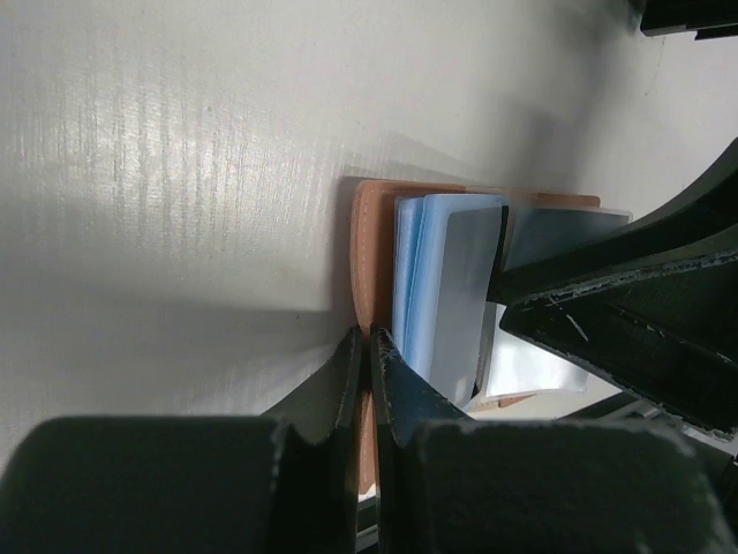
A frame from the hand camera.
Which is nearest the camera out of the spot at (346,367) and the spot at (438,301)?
The spot at (346,367)

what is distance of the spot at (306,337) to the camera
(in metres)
Approximately 0.146 m

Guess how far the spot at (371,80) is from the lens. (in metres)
Approximately 0.136 m

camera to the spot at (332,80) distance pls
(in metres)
Approximately 0.128 m

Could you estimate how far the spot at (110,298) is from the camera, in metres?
Approximately 0.106 m

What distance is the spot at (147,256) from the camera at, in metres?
Approximately 0.109 m

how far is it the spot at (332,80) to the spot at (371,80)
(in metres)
Approximately 0.014 m

